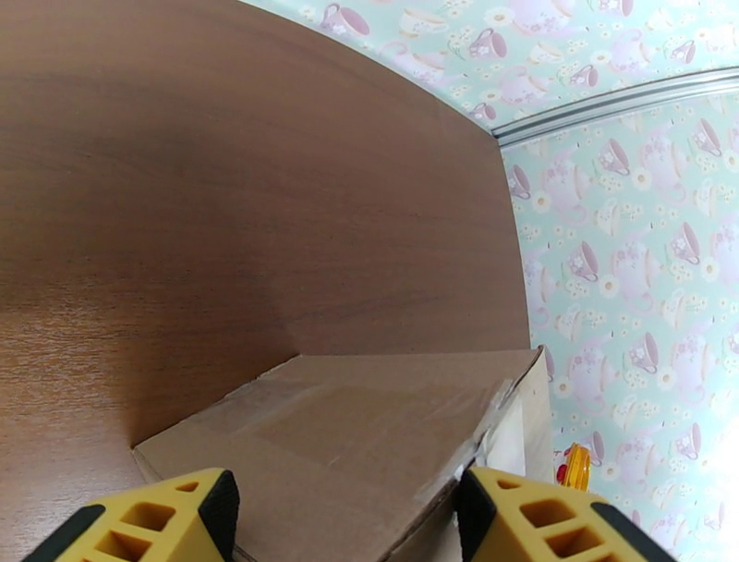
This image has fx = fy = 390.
**Let me know the depth of pixel (228, 404). Report lengths in cm. Return JSON.**
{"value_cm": 20.5}

**Could you work out the distance between the taped cardboard at (352, 434) and pixel (510, 291)? Report lengths in cm. Return JSON.**
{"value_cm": 46.0}

**Find the distance between the taped cardboard at (352, 434) and the camera. Report lengths in cm. Return JSON.**
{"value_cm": 12.9}

**Between pixel (110, 283) and pixel (491, 377), which is at greater depth? Return JSON.**
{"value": "pixel (110, 283)"}

**Check which of pixel (568, 374) and pixel (317, 497) is farther from the camera. Return JSON.**
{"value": "pixel (568, 374)"}

